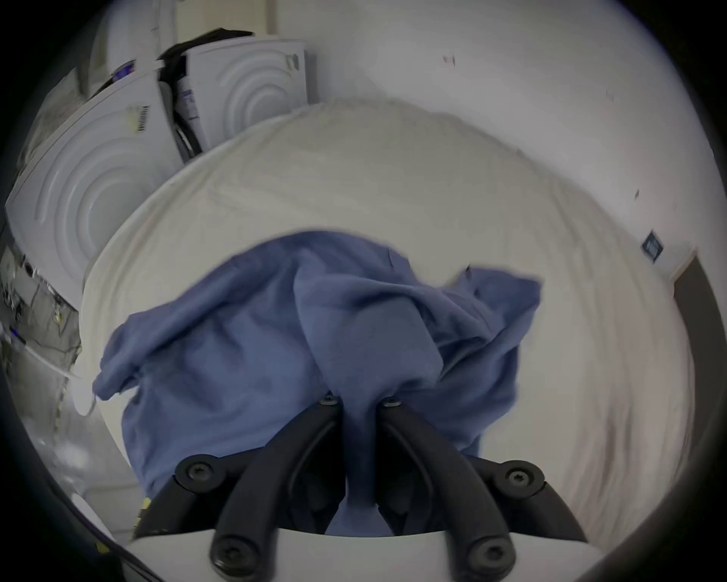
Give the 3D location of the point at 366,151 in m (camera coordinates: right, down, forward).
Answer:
(0.005, -0.240, 0.318)

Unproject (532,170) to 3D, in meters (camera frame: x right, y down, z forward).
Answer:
(0.470, -0.339, 0.413)

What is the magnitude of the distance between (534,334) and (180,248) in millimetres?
403

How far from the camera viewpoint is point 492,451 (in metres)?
0.12

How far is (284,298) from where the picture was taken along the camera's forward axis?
153mm

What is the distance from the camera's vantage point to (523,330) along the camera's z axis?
15.7 cm

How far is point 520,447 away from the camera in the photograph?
0.11 metres

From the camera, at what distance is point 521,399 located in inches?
5.32

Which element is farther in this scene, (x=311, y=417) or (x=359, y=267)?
(x=359, y=267)

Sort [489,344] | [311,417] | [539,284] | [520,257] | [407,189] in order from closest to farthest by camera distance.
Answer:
1. [311,417]
2. [489,344]
3. [539,284]
4. [520,257]
5. [407,189]

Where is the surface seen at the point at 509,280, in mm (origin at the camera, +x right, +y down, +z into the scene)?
(142, -11, 181)

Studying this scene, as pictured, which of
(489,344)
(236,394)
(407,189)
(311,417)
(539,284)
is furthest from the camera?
(407,189)

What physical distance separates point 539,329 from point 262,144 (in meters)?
0.54

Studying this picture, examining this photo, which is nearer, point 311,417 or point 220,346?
point 311,417

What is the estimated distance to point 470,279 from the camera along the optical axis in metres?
0.18

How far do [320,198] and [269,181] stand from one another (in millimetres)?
97

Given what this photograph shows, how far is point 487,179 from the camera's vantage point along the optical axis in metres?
0.31

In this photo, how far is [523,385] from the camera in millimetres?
141

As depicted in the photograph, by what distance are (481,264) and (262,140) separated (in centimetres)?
48.4

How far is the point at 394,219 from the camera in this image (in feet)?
0.74

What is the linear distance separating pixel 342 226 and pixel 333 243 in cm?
4.0

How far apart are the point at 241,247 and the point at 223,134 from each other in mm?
669

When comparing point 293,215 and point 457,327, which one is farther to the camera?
point 293,215
